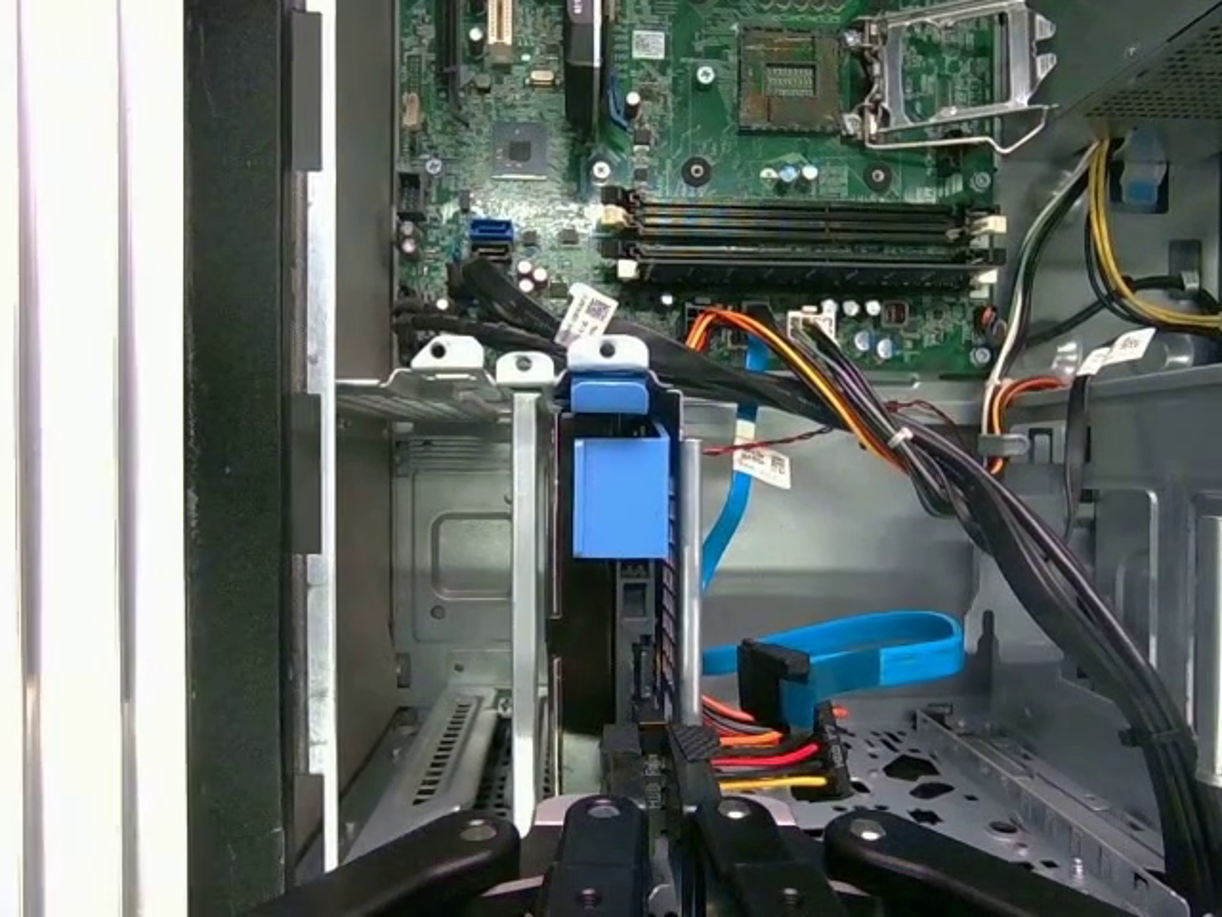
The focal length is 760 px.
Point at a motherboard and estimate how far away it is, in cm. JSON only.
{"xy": [659, 153], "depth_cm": 30.6}
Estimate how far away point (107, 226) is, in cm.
31.4
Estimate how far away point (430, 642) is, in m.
0.313
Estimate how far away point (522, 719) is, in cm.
16.7
